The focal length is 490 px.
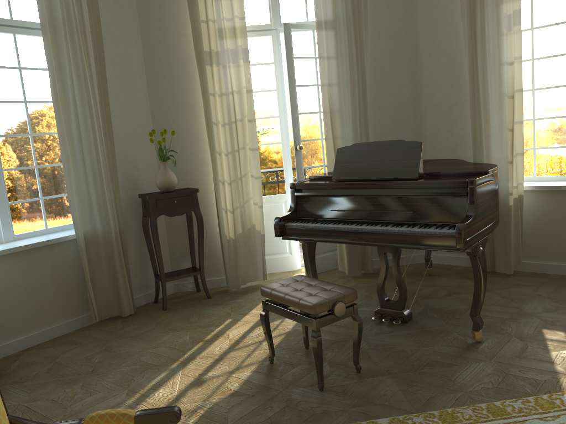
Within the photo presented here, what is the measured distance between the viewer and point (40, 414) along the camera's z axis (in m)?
3.00

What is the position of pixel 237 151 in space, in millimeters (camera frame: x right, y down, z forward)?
(-463, -615, 4980)

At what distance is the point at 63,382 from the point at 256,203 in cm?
246

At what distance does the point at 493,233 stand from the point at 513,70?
1.55 m

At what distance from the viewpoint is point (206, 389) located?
3110 millimetres

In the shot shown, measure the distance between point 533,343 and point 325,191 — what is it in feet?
5.95

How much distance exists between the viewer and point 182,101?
5.02m

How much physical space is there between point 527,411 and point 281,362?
60.2 inches

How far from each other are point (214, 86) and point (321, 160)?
1417 millimetres

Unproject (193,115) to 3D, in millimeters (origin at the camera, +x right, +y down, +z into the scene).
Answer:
(-925, -994, 5051)

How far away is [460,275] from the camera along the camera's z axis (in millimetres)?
4928

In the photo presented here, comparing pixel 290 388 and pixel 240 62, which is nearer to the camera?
pixel 290 388

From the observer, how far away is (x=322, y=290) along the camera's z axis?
3076 mm

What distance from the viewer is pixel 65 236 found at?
4.29 metres

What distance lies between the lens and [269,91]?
17.8 ft

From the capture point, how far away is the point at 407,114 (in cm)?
529

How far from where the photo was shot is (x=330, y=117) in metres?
4.95

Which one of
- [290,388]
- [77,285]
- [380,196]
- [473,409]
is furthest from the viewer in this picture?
[77,285]

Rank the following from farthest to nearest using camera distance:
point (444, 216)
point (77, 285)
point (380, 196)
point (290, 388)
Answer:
point (77, 285) → point (380, 196) → point (444, 216) → point (290, 388)

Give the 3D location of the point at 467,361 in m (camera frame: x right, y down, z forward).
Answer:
(1.19, 0.96, 3.15)

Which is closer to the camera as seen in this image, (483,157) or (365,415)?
(365,415)

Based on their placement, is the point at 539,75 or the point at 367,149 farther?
the point at 539,75

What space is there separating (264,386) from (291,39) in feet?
11.5
